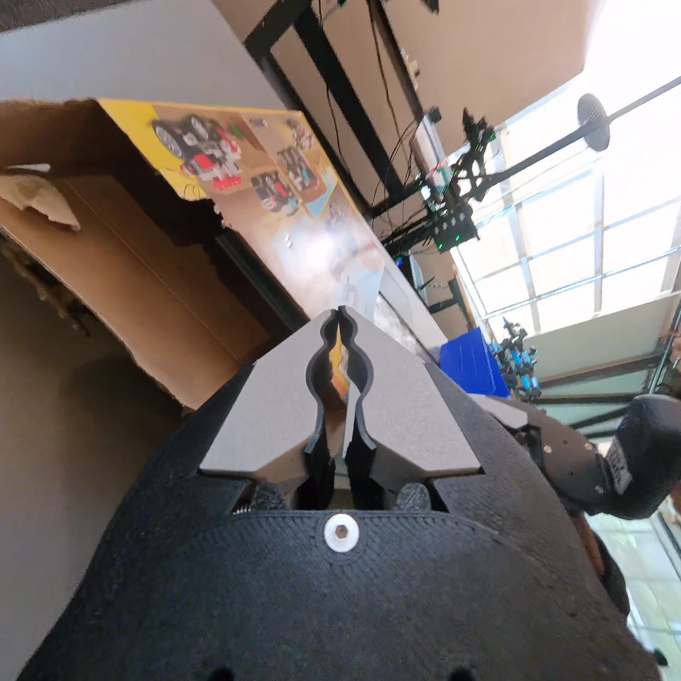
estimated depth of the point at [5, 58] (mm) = 131
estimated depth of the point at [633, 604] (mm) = 4257
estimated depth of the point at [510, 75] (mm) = 1908
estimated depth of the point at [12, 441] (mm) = 96
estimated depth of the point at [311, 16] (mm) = 1448
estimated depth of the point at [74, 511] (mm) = 102
